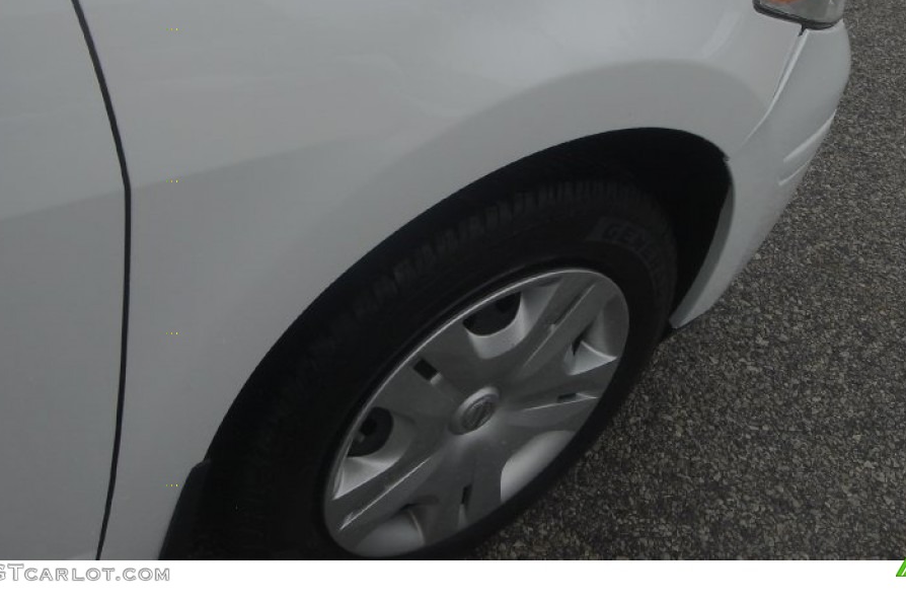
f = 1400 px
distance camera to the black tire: 1.42 m
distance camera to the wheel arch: 1.56 m
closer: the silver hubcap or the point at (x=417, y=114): The point at (x=417, y=114)
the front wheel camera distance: 1.55 m
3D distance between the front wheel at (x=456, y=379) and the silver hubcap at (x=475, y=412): 0.08 m
